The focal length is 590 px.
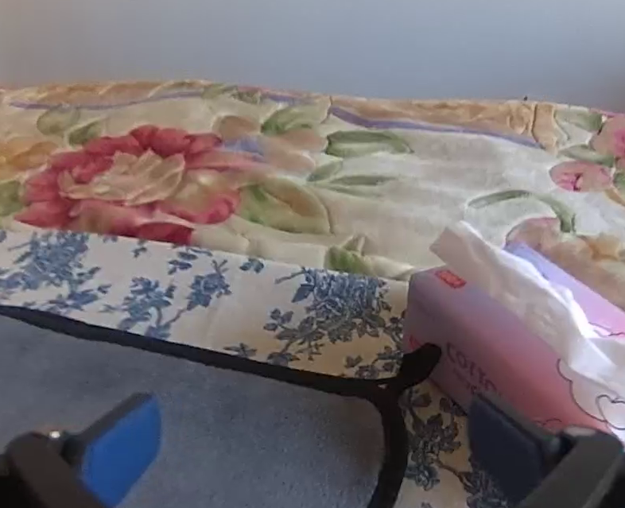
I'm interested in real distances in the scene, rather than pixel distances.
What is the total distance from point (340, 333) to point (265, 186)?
26.6cm

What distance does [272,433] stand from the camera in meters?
0.274

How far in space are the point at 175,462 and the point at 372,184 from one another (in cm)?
40.2

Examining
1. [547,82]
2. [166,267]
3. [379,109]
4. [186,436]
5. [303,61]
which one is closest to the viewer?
[186,436]

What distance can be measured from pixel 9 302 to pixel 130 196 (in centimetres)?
22.0

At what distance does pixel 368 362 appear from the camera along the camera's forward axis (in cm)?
33.8

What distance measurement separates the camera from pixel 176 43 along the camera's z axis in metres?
1.576

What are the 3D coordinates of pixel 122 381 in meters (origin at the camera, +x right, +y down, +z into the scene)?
(-0.103, 0.069, 0.302)

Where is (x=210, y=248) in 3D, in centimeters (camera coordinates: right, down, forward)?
(-8.0, -0.4, 45.6)

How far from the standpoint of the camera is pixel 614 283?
434 mm

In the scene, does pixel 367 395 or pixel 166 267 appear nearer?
pixel 367 395

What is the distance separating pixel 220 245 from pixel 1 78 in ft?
5.690

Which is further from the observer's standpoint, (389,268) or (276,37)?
(276,37)

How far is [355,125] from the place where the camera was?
71.6cm

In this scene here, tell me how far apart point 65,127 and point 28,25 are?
1.209 metres

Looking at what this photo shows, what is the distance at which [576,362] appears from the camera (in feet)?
0.726

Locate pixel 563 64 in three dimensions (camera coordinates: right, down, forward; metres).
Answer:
(0.643, -0.488, 1.364)

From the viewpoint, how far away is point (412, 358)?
30.9cm

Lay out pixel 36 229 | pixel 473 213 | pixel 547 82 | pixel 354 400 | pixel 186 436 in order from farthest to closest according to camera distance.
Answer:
pixel 547 82
pixel 473 213
pixel 36 229
pixel 354 400
pixel 186 436

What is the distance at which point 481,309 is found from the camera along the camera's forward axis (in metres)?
0.282

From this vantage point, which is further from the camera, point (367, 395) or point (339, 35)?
point (339, 35)

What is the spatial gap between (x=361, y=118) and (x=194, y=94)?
0.243 metres

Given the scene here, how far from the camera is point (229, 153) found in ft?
2.168
